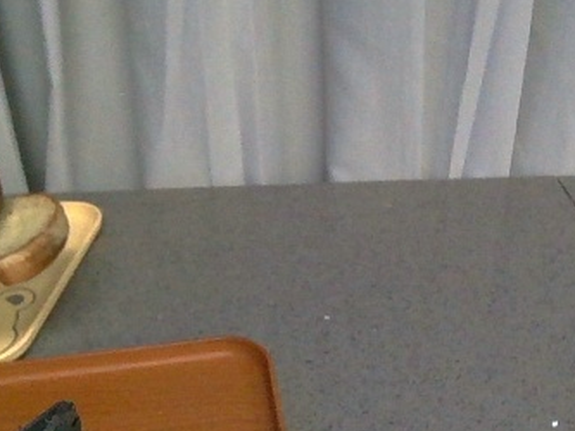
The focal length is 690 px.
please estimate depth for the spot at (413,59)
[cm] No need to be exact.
61 centimetres.
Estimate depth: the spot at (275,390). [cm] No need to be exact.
43 centimetres.
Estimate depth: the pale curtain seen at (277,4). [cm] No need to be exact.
63 centimetres.
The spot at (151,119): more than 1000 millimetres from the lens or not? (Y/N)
N.
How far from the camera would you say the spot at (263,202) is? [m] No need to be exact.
0.67 metres.
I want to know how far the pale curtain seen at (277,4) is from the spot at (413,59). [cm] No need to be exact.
13 centimetres.
